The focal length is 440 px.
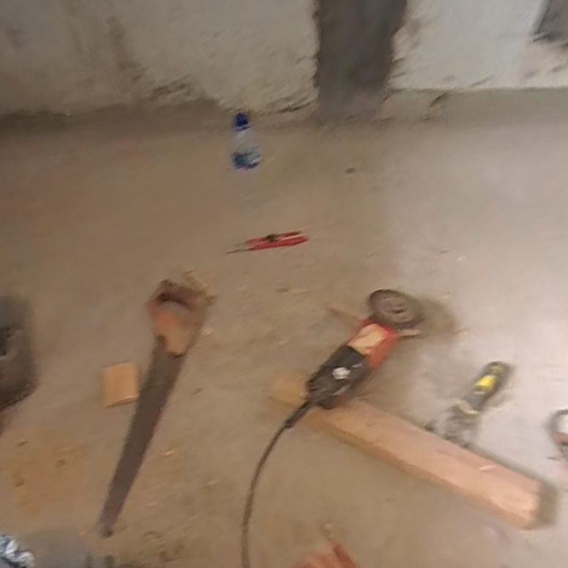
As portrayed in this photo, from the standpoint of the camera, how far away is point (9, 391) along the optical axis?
2.450ft

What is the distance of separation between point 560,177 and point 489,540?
3.102ft

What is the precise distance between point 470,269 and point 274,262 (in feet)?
1.362

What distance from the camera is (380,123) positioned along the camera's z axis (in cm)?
126.3

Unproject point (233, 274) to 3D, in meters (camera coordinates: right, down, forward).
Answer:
(-0.107, -0.019, 0.934)

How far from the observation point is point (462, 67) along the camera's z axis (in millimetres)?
1170

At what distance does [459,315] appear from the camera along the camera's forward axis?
0.864 m

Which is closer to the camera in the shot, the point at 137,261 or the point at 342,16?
the point at 342,16

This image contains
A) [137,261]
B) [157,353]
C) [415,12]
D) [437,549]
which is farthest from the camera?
[137,261]

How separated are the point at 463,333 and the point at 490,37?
0.775 metres

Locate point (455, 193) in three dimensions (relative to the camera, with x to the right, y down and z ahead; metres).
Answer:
(0.414, -0.218, 1.072)

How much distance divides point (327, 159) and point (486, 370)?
0.698m

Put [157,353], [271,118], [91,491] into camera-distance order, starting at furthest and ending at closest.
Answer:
[271,118] → [157,353] → [91,491]

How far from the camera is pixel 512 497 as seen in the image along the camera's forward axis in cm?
62.2

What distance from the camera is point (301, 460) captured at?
26.71 inches

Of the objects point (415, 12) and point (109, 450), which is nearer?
point (109, 450)

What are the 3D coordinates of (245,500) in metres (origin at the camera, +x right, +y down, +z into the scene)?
(-0.057, 0.318, 0.655)

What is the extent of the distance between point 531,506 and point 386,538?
0.205 m

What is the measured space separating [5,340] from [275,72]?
88.4 centimetres

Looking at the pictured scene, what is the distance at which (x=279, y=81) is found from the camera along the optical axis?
3.893 feet

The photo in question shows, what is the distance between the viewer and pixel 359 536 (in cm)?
62.7

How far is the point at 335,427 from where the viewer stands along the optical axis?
692 mm

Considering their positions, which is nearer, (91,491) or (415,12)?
(91,491)
